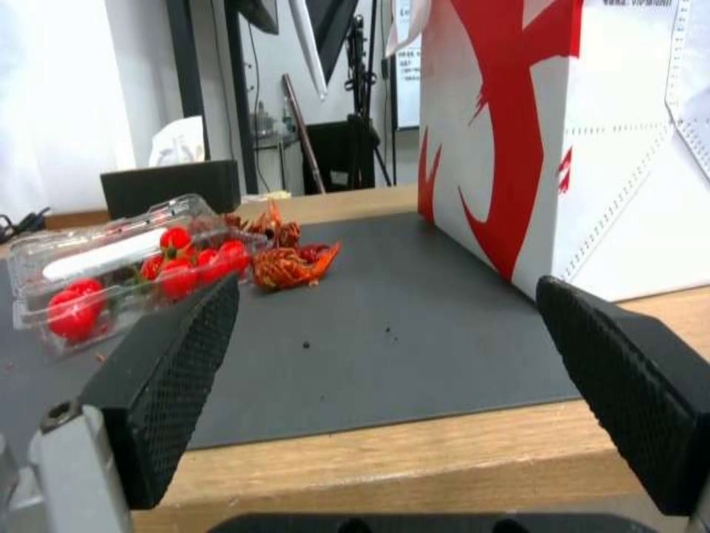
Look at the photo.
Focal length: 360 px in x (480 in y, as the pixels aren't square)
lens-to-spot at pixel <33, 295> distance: 321 mm
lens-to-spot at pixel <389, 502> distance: 165 mm
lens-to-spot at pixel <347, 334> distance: 271 mm
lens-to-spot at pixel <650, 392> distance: 76 mm
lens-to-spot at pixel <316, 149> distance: 2805 mm
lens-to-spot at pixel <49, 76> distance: 686 mm
